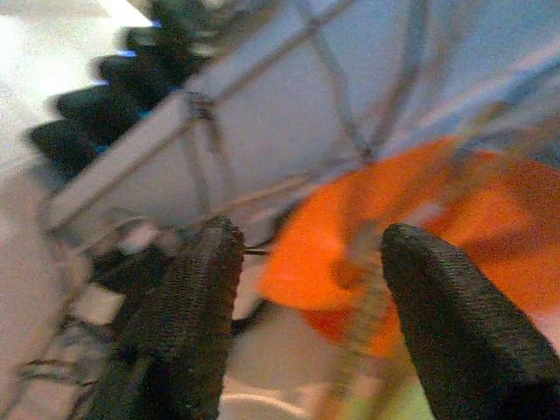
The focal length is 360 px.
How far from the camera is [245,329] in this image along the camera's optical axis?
37.5 cm

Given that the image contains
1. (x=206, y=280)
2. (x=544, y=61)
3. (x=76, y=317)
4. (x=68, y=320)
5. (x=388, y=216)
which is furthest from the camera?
(x=68, y=320)

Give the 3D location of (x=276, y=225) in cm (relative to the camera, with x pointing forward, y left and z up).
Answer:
(48.4, 0.9, -2.0)

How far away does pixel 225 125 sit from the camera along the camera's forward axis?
446mm

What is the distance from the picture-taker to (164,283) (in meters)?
0.07

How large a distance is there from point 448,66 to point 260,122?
0.714 feet

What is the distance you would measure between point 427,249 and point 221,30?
0.35 meters

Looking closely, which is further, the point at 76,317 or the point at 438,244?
the point at 76,317

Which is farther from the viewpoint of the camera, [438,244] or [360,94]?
[360,94]

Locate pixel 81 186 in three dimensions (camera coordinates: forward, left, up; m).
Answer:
(0.530, 0.301, 0.036)

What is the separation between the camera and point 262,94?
41.6 cm

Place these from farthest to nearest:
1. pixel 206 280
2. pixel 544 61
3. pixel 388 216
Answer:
pixel 544 61, pixel 388 216, pixel 206 280

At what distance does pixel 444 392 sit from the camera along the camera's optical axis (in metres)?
0.07

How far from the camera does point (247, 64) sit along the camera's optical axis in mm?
400

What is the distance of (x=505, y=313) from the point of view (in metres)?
0.06

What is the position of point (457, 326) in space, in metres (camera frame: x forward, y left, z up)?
(0.065, -0.032, -0.022)

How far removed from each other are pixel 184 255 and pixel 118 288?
1.466 feet

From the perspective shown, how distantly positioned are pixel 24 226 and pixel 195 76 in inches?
15.02

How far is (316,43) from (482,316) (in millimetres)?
370

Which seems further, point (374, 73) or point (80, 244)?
point (80, 244)

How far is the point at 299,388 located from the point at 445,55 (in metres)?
0.35

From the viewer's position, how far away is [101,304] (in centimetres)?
46.1

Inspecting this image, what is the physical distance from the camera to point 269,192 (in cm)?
48.1
